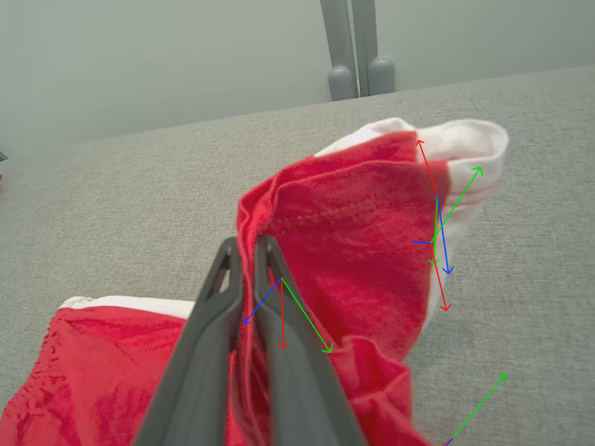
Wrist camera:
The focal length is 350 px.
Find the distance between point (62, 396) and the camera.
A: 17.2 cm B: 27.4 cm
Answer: A: 17.2 cm
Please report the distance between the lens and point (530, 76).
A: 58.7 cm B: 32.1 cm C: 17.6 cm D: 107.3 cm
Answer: B: 32.1 cm
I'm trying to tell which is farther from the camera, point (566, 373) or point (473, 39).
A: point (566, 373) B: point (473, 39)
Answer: B: point (473, 39)
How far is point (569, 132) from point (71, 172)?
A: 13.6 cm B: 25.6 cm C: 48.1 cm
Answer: C: 48.1 cm
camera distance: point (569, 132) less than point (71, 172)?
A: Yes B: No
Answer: A: Yes
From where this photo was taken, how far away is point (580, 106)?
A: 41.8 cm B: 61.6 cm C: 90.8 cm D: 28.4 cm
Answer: D: 28.4 cm
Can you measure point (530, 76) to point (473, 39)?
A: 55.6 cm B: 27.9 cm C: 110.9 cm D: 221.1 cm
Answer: B: 27.9 cm
